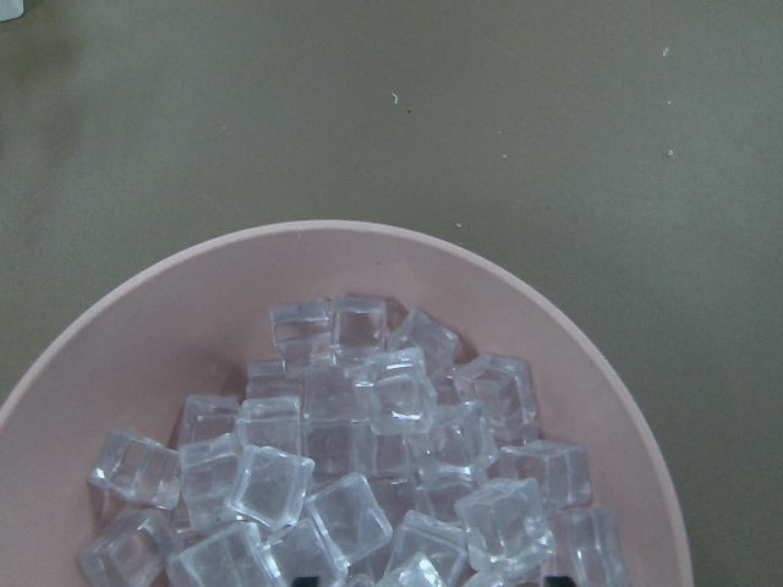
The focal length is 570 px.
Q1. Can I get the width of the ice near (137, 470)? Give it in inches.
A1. 1.2

